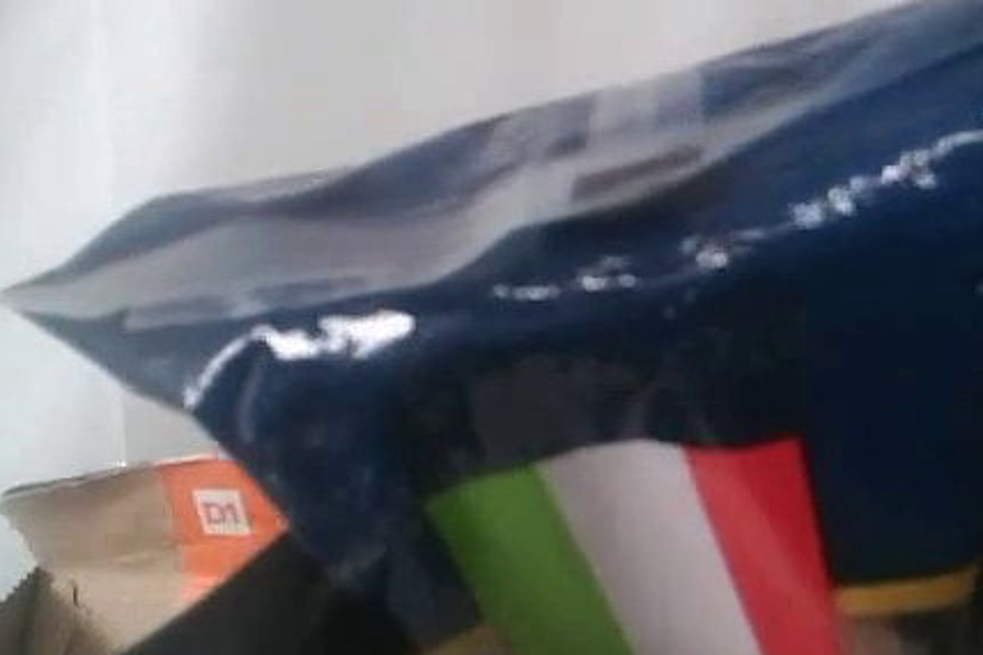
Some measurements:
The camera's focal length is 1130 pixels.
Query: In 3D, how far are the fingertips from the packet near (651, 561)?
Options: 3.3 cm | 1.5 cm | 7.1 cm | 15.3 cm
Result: 3.3 cm
